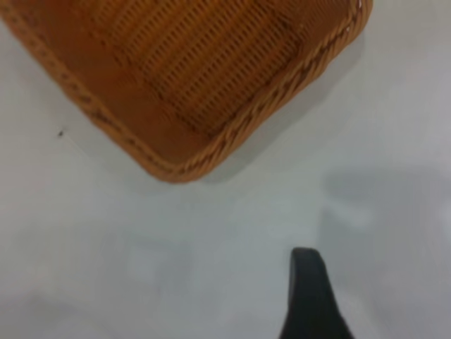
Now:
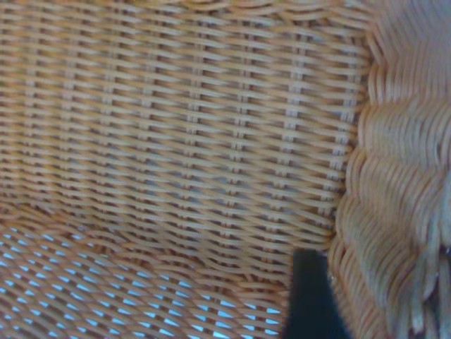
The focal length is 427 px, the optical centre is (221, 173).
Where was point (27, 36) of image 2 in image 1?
out of view
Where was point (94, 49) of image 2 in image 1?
out of view
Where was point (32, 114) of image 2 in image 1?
out of view
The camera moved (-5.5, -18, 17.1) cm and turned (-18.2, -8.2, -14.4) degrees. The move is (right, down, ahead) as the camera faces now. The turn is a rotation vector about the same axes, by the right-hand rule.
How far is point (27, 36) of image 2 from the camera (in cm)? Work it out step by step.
In image 1: out of view, so can't triangulate
Depth ≈ 22.5 cm
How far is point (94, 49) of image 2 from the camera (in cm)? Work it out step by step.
In image 1: out of view, so can't triangulate
Depth ≈ 21.6 cm
